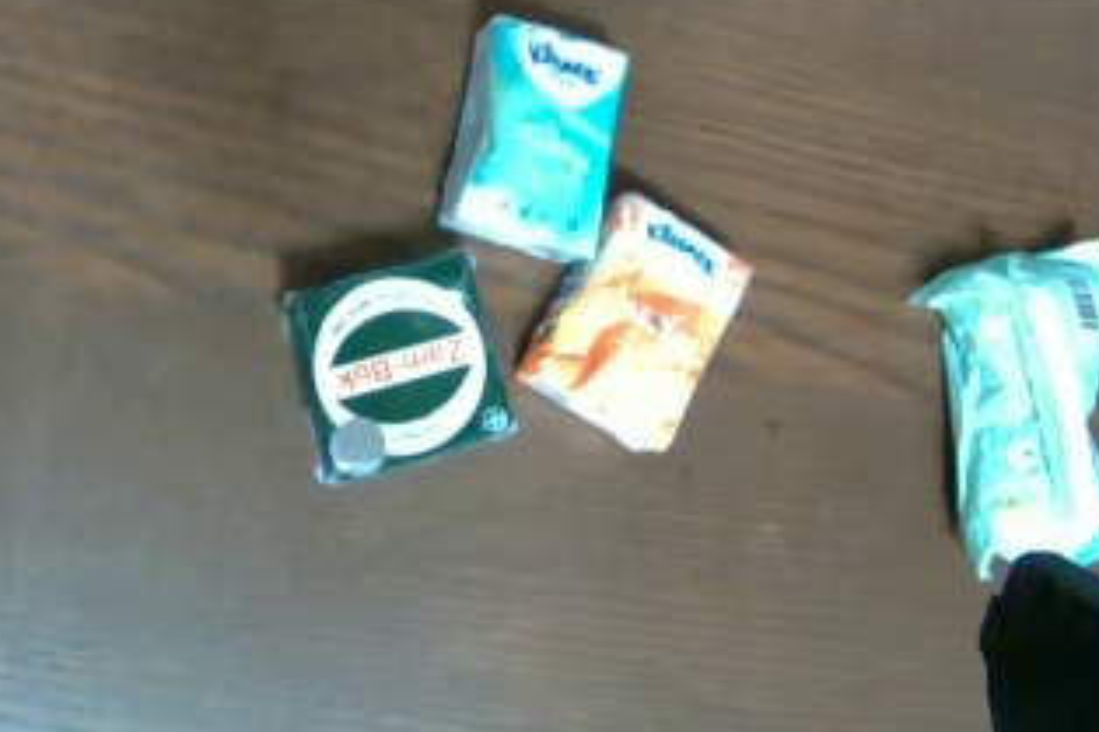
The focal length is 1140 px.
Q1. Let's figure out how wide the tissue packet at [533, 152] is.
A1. It's about 5.2 cm across.

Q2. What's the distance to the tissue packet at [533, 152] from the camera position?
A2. It's about 37.5 cm away.

